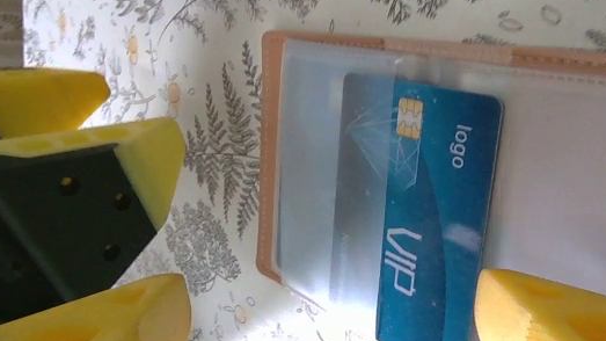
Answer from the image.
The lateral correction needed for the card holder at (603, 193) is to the right.
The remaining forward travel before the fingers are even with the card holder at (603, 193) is 0.02 meters.
